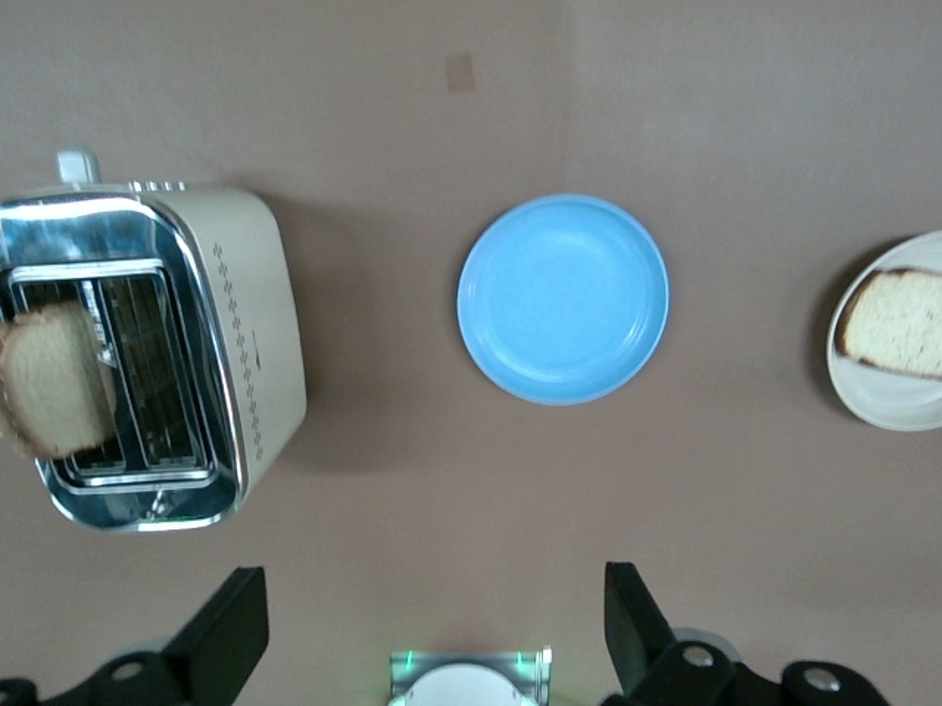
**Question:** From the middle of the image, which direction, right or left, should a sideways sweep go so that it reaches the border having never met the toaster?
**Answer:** right

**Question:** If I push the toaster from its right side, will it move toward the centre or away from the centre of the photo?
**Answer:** away from the centre

